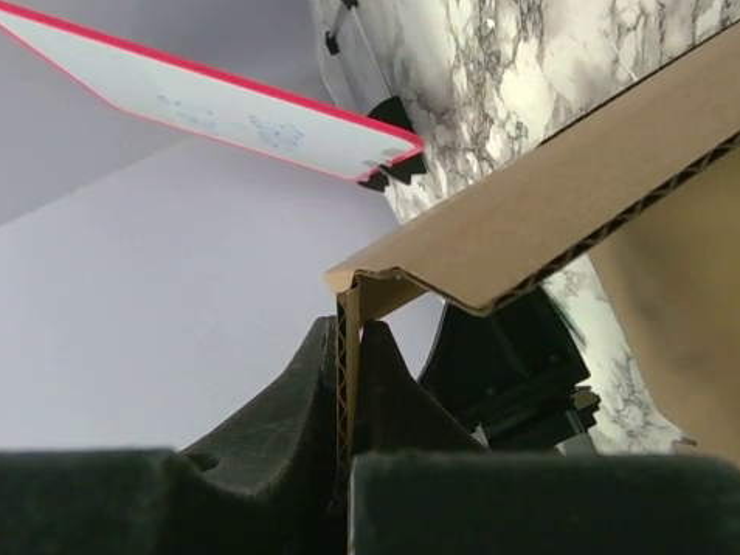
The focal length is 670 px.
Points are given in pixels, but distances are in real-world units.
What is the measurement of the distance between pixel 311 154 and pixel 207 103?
0.491 feet

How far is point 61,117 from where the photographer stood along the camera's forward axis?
29.07 inches

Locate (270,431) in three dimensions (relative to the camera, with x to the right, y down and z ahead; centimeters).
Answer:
(-1.3, 1.9, 8.6)

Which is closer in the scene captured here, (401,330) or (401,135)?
(401,135)

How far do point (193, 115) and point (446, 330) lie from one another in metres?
0.429

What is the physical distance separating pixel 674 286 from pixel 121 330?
69.0cm

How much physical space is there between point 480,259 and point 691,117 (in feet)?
0.145

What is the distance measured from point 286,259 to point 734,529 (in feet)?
2.696

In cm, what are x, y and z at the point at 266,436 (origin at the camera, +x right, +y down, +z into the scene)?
(-1.3, 2.0, 8.5)

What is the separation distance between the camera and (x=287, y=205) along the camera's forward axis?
2.830 ft

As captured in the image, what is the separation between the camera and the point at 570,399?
27.4 centimetres

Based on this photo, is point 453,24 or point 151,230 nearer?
point 453,24

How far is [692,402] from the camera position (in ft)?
1.008

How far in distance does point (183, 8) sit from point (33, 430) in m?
0.504

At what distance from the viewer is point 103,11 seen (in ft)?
2.098

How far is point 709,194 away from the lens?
0.767 feet

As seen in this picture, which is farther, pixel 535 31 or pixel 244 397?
pixel 244 397

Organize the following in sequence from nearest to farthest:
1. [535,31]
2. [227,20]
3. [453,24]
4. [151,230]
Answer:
[535,31], [453,24], [227,20], [151,230]

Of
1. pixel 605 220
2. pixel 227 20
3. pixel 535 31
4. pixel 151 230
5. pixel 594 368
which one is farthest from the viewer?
pixel 151 230

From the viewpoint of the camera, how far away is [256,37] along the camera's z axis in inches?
30.38

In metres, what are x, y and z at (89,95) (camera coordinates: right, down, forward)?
(-0.307, -0.200, 0.733)

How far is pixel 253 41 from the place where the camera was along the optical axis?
0.773 meters

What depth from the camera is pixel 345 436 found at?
88 millimetres
